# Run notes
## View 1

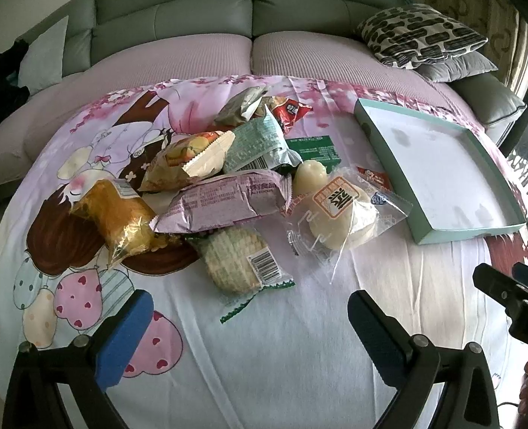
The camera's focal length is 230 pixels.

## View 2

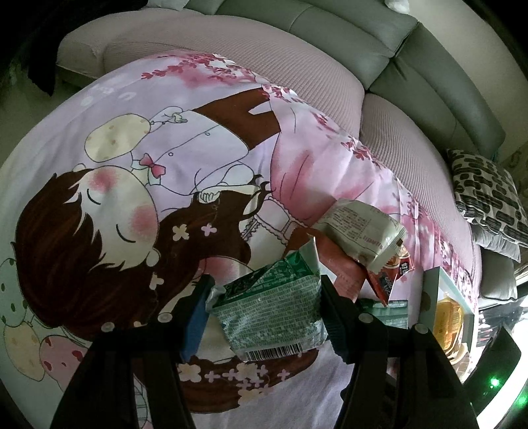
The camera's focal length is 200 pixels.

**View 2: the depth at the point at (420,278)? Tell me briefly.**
22.5 cm or so.

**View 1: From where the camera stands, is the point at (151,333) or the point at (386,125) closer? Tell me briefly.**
Closer: the point at (151,333)

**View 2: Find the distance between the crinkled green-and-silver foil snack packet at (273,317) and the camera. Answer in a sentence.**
The camera is 9.7 cm from the crinkled green-and-silver foil snack packet at (273,317).

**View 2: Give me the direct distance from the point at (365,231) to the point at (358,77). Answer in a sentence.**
My estimate is 81.7 cm.

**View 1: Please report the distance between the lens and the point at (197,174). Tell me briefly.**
Maybe 16.7 cm.

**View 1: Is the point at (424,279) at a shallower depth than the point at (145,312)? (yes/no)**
No.

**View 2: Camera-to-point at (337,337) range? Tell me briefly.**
Roughly 7.3 cm from the viewpoint.

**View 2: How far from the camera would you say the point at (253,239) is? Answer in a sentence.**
That's 16.0 cm.

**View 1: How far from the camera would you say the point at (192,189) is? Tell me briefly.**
Estimated at 16.7 cm.

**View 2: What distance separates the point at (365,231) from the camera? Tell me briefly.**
Looks like 15.3 cm.

